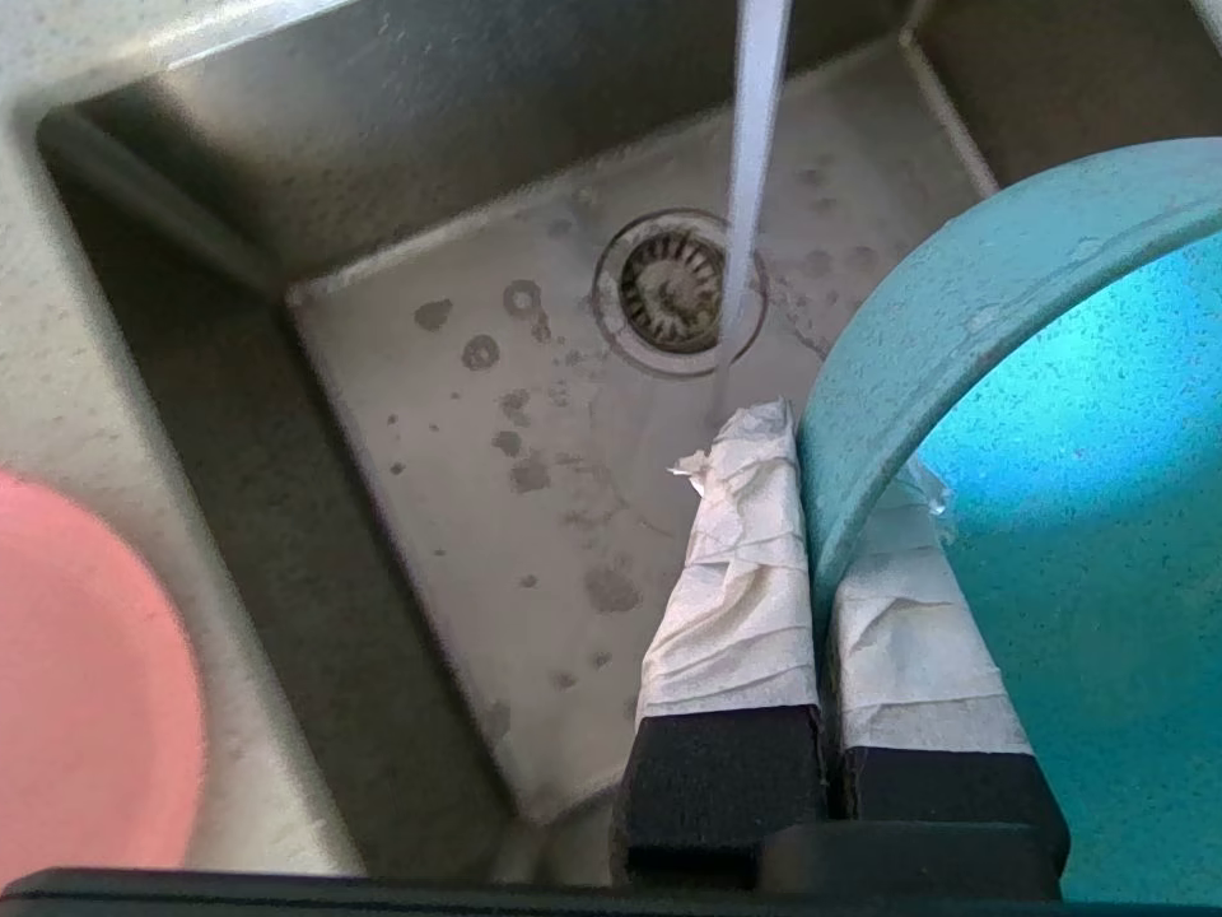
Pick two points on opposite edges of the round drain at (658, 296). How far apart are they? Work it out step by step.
Physical span ≈ 10.8 cm
Opposite edges: (654, 369), (663, 212)
Span in pixels = sqrt((663 - 654)^2 + (369 - 212)^2) = 157 px
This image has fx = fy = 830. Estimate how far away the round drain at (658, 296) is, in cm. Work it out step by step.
Depth = focal length * physical span / span in pixels = 830 * 10.8 / 157 = 57.1 cm
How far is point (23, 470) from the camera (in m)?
0.296
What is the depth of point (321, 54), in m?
0.370
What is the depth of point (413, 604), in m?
0.501
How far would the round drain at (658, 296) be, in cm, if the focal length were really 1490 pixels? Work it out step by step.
Depth = focal length * physical span / span in pixels = 1490 * 10.8 / 157 = 102.5 cm
